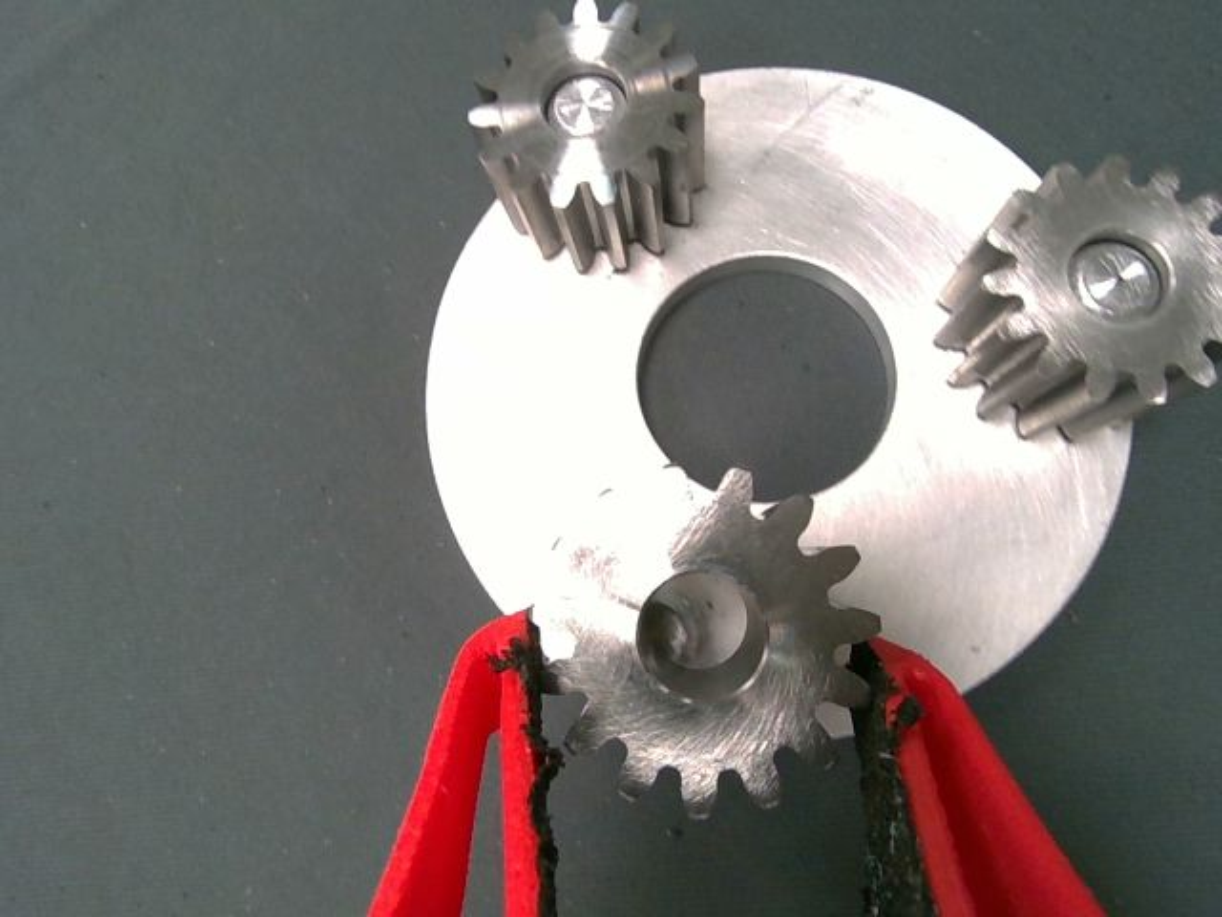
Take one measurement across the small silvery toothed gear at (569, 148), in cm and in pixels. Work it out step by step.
True span ~ 3.8 cm
Edge pixels: (495, 186), (697, 85)
Apparent span = sqrt((697 - 495)**2 + (186 - 85)**2) = 226 px
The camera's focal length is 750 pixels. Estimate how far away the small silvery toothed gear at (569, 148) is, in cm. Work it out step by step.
Depth = focal length * true span / apparent span = 750 * 3.8 / 226 = 12.6 cm
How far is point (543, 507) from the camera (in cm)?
14.2
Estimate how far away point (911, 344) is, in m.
0.14
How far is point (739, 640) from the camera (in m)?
0.09
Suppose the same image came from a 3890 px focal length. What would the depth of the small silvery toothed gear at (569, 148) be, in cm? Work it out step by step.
Depth = focal length * true span / apparent span = 3890 * 3.8 / 226 = 65.4 cm
